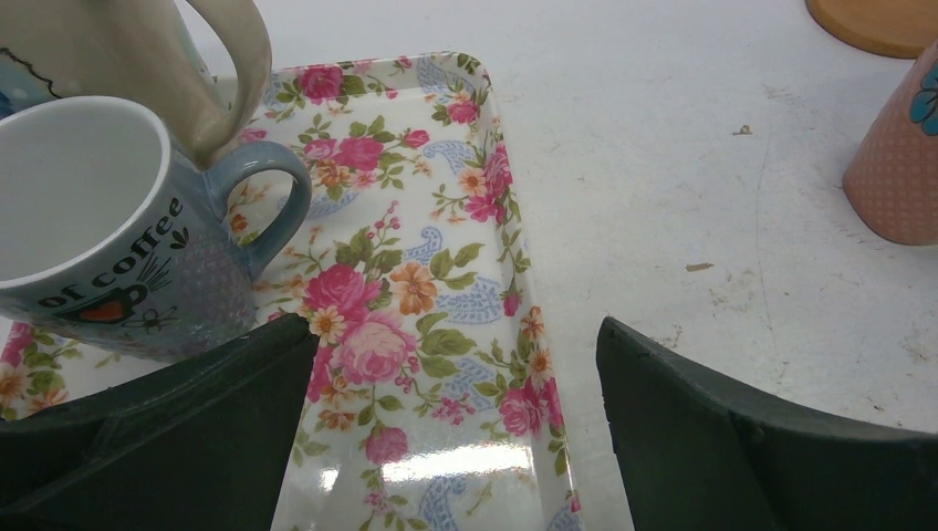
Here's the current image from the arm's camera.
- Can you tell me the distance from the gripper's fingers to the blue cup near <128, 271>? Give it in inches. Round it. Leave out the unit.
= 4
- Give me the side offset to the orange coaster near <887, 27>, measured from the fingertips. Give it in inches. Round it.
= right: 10
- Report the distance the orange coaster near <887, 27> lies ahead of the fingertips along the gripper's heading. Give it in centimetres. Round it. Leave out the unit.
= 21
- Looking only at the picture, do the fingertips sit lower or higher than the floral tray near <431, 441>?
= higher
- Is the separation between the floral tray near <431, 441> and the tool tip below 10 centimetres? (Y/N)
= Y
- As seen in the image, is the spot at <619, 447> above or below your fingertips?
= below
